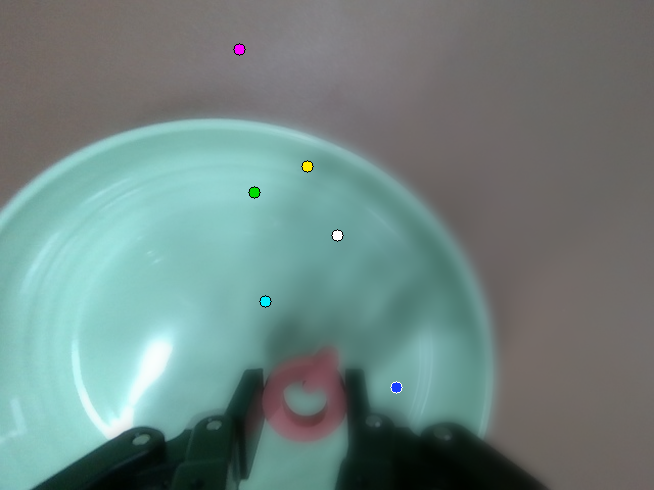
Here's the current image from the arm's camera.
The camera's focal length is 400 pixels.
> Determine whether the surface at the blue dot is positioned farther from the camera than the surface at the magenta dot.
yes
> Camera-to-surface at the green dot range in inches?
5.9 in
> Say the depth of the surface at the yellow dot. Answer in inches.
5.6 in
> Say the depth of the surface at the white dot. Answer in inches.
6.2 in
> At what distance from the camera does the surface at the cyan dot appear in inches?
6.4 in
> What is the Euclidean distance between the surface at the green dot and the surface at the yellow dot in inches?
0.9 in
